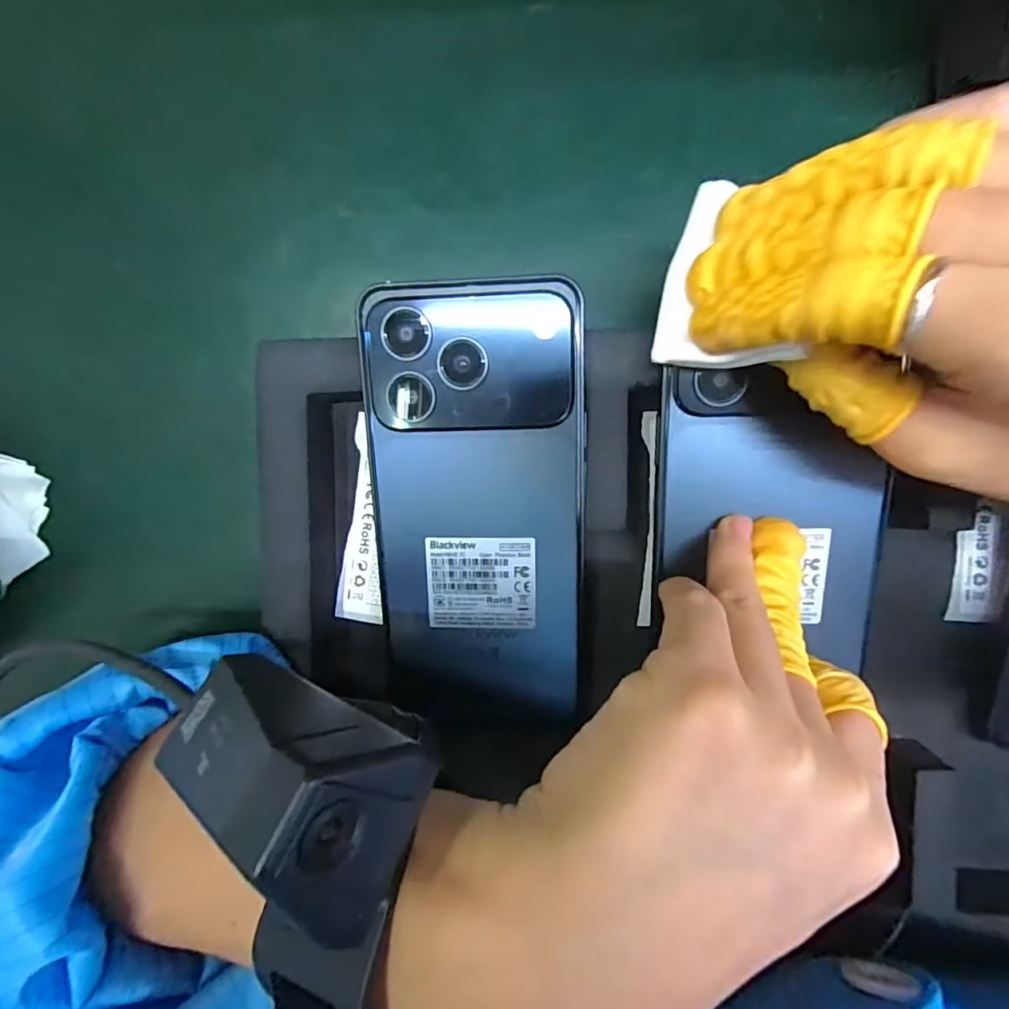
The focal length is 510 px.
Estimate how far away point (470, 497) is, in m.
0.179
